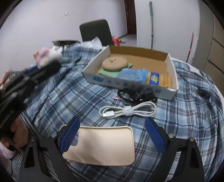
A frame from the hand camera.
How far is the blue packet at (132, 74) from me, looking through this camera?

roughly 18.5 centimetres

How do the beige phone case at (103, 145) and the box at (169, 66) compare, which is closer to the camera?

the beige phone case

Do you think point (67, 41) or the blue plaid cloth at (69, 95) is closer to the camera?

the blue plaid cloth at (69, 95)

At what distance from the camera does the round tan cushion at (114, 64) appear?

roughly 24.6 centimetres

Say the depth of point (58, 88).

roughly 25.6 centimetres

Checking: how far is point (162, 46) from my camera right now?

roughly 96.6 centimetres

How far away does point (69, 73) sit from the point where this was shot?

roughly 29.8 centimetres

